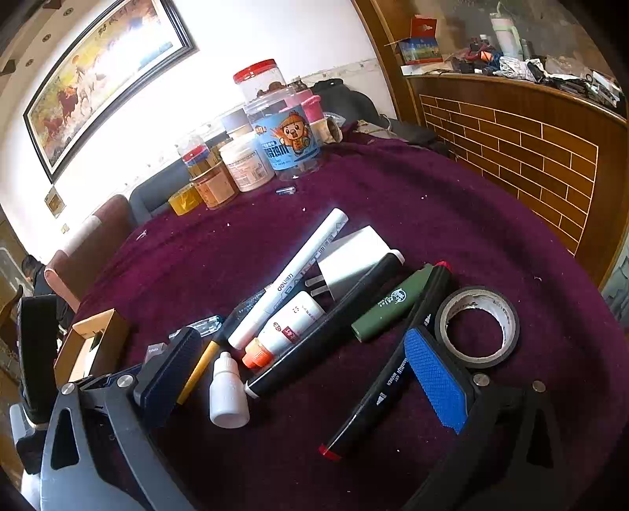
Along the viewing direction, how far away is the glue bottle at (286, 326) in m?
~0.163 meters
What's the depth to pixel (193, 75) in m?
~1.176 meters
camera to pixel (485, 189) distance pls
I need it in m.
~0.190 meters
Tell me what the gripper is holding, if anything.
The gripper's jaws are open and don't appear to be holding anything.
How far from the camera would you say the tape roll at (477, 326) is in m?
~0.124 meters
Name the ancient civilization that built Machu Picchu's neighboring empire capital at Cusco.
The Inca made Cusco the capital of their empire.
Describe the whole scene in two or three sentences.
A table covered with a dark purple cloth holds a pile of markers, small white bottles, a roll of tape, a white adapter-like block and a blue-faced brush or eraser. Plastic jars and tubs stand toward the back, and a small open cardboard box sits on the left. Behind the table are a framed picture on a white wall, some seating and a cluttered wooden counter with a brick-patterned front.
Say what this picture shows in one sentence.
It shows a gripper's view of a purple-covered table with markers, small bottles, tape and plastic jars in an indoor room.
